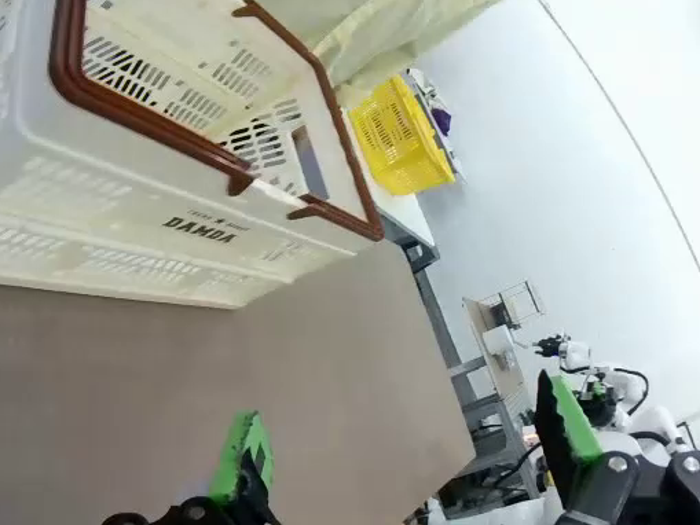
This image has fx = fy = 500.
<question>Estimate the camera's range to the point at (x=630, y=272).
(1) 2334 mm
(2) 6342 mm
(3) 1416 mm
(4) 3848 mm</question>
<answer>4</answer>
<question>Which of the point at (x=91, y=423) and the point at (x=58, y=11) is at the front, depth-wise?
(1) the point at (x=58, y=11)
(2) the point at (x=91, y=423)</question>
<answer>1</answer>
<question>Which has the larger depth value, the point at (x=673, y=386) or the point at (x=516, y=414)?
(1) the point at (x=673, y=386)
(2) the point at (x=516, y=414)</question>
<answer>1</answer>
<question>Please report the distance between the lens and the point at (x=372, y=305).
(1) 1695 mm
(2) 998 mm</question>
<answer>2</answer>
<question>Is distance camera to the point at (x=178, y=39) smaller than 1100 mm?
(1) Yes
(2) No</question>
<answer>1</answer>
